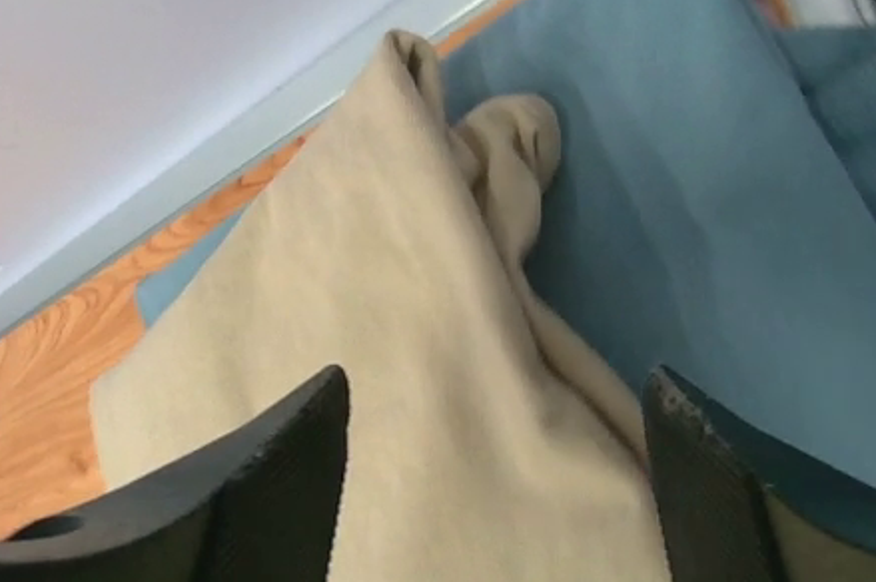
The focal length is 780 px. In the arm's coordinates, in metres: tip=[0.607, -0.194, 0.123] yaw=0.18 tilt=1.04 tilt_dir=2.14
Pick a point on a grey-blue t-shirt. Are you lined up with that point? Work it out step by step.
Grey-blue t-shirt: at (733, 268)
Spot straight below the gripper: (579, 379)
Error right in the image ≈ 0.032 m
Error up in the image ≈ 0.025 m
Image right, in the arm's axes = (cos(yaw), sin(yaw)) = (cos(0.18), sin(0.18)) = (0.984, 0.179)
Image up, in the arm's axes = (-sin(yaw), cos(yaw)) = (-0.179, 0.984)
Move = error right * image right + error up * image up = 0.032 * (0.984, 0.179) + 0.025 * (-0.179, 0.984) = (0.027, 0.030) m
Target = tip + move = (0.607, -0.194) + (0.027, 0.030) = (0.634, -0.164) m
Length of the move = sqrt(0.027^2 + 0.030^2) = 0.040 m
Lined up (within 0.02 m)? 0.040 >= 0.02, so no
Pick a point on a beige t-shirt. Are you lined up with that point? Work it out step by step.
Beige t-shirt: at (376, 489)
Spot straight below the gripper: (579, 379)
Error right in the image ≈ -0.062 m
Error up in the image ≈ -0.031 m
Image right, in the arm's axes = (cos(yaw), sin(yaw)) = (cos(0.18), sin(0.18)) = (0.984, 0.179)
Image up, in the arm's axes = (-sin(yaw), cos(yaw)) = (-0.179, 0.984)
Move = error right * image right + error up * image up = -0.062 * (0.984, 0.179) + (-0.031) * (-0.179, 0.984) = (-0.055, -0.042) m
Target = tip + move = (0.607, -0.194) + (-0.055, -0.042) = (0.552, -0.236) m
Length of the move = sqrt((-0.055)^2 + (-0.042)^2) = 0.069 m
Lined up (within 0.02 m)? 0.069 >= 0.02, so no
